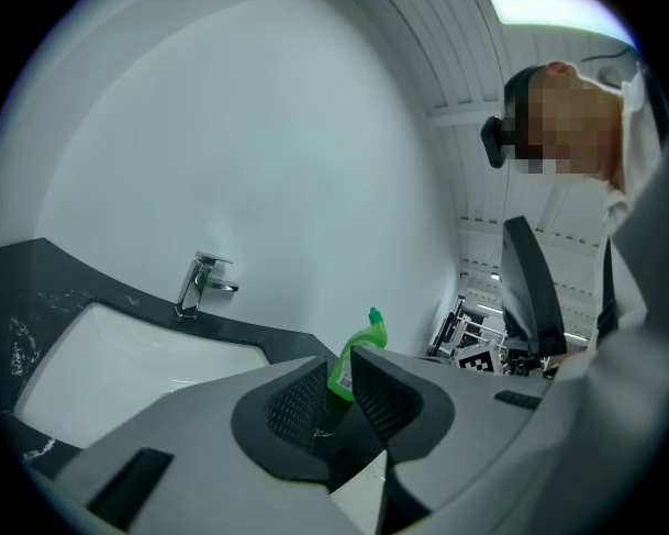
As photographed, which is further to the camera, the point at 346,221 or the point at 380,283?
the point at 380,283

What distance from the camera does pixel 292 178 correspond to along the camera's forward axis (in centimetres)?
51.5

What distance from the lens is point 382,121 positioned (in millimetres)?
722

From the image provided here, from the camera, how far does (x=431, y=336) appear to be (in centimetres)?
281.5

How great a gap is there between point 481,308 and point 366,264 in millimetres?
5994

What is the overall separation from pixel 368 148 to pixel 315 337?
92.5 centimetres

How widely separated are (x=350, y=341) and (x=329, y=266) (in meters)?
0.383

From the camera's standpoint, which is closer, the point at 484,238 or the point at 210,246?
the point at 210,246

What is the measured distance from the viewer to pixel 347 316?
0.877 meters

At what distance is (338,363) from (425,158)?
1568mm

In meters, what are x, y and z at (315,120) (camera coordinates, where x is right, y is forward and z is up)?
(-0.071, 0.499, 0.550)

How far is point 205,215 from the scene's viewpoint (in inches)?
14.94

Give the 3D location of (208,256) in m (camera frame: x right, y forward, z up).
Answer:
(-0.316, 0.358, 0.028)

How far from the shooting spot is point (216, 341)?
35.4 cm

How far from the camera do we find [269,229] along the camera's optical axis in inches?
20.08

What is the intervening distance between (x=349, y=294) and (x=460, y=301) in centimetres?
251.7

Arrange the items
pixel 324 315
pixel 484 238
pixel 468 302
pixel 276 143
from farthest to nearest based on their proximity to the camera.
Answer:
pixel 468 302, pixel 484 238, pixel 324 315, pixel 276 143

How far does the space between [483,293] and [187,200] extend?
20.683ft

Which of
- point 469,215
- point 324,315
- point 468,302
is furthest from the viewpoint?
point 468,302

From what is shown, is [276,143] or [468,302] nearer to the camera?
[276,143]

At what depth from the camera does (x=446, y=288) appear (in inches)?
105.83

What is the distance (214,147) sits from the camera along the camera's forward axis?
0.340 m

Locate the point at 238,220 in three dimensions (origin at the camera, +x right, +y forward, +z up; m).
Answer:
(-0.281, 0.442, 0.140)
